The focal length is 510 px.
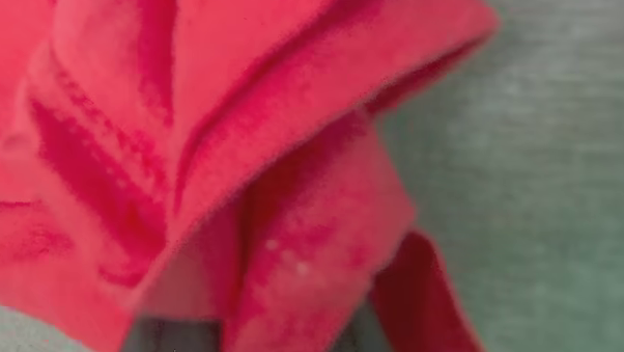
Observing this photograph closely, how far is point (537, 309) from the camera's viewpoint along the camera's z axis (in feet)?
0.344

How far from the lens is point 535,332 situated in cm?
10.5

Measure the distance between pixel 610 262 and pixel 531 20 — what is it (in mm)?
46

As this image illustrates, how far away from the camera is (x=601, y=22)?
9.3 cm

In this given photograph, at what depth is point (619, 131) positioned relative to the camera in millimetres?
95

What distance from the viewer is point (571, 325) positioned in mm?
103

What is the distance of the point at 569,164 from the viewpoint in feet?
0.325

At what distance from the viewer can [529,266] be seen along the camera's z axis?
0.104 meters

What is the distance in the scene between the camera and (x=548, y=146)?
10.0 centimetres

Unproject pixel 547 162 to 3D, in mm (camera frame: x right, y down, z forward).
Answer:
(43, -3, 100)

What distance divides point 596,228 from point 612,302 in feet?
0.044

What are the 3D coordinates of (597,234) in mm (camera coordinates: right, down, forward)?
(51, 10, 100)

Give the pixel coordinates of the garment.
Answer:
(103, 54)
